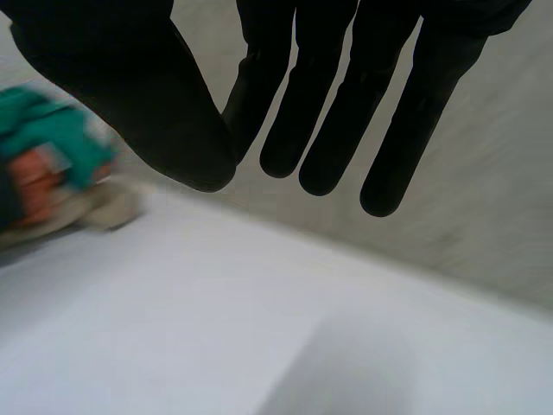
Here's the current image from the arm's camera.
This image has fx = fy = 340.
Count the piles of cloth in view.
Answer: One pile.
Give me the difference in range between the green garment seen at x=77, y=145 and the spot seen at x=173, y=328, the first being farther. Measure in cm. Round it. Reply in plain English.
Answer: Along the viewing axis, the green garment seen at x=77, y=145 lies beyond the spot seen at x=173, y=328 by 19 cm.
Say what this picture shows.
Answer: A black robotic hand hangs over a white surface, with a blurry heap of colorful cloth off to the left.
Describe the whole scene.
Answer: Dark fingers reach down from the top of the view above a mostly empty white surface. A blurry heap of green, orange and beige cloth sits at the left, and a plain greyish area fills the background. A soft shadow falls on the white surface near the bottom.
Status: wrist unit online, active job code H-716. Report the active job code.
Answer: The active job code is H-716.
